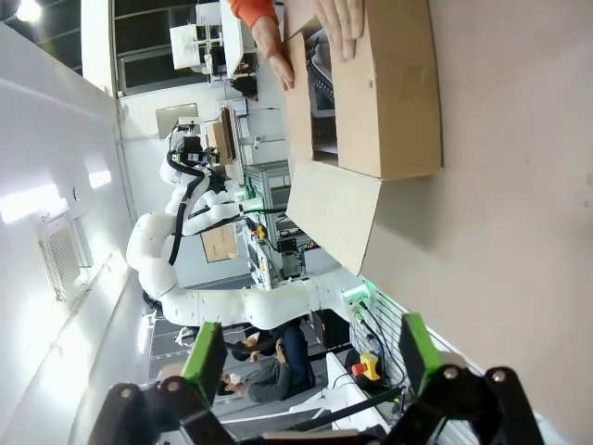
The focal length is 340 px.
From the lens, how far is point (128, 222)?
496.4 centimetres

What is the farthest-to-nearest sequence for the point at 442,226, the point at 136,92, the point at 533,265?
the point at 136,92 > the point at 442,226 > the point at 533,265

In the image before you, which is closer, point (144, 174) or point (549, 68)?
point (549, 68)

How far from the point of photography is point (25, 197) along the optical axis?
2.002 metres

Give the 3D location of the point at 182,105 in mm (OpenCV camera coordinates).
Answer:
(-2050, -2229, 5445)

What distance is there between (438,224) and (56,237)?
3.066 meters

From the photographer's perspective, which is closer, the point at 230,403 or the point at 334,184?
the point at 334,184

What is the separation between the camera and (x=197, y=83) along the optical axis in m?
5.454

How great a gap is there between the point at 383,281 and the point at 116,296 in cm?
384.1

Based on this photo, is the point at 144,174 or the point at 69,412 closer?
the point at 69,412

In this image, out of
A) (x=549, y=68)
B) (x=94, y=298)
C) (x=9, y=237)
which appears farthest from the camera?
(x=94, y=298)

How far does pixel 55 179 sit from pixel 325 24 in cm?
323.4

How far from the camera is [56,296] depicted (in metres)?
2.227

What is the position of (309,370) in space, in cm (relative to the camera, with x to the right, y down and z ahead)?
(10.4, 121.2, 272.2)

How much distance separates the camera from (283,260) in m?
2.699

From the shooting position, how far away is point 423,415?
0.077m

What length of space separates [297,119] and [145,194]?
5.573m

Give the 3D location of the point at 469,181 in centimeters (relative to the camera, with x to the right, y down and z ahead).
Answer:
(21.3, -6.0, 37.2)

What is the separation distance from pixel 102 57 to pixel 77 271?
3.990 meters

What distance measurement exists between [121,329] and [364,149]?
3.998 m

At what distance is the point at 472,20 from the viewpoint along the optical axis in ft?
0.947

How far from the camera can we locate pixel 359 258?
1.414 feet

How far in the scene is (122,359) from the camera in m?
3.248
